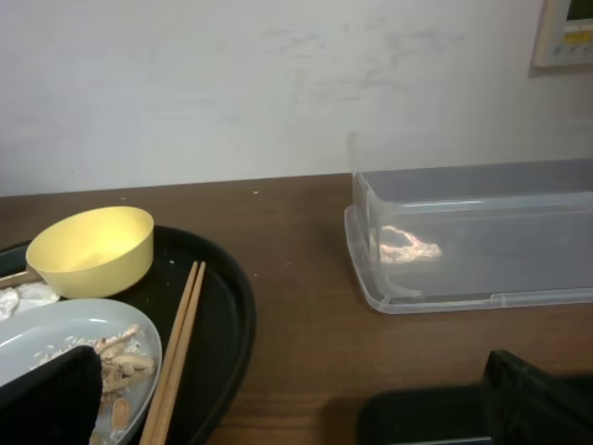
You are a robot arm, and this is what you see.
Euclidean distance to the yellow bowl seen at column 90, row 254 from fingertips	40.6 centimetres
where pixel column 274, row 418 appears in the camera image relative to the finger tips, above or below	below
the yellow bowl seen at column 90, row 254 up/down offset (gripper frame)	14.3 centimetres down
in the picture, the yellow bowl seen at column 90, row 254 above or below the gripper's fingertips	above
